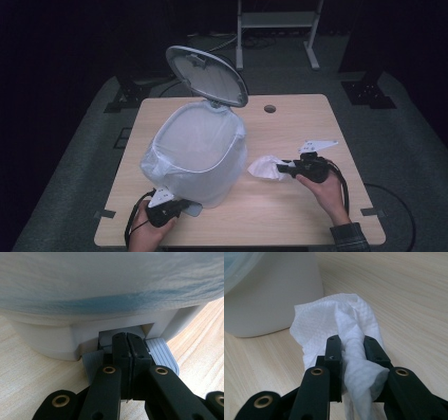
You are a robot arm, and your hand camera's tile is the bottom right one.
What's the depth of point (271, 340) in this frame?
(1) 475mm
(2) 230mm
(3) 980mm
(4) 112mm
(2)
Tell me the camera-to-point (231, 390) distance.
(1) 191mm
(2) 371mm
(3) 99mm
(1)
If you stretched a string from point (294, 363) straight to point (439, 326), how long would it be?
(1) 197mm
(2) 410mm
(1)
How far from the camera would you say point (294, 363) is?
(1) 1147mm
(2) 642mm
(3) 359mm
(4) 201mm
(4)
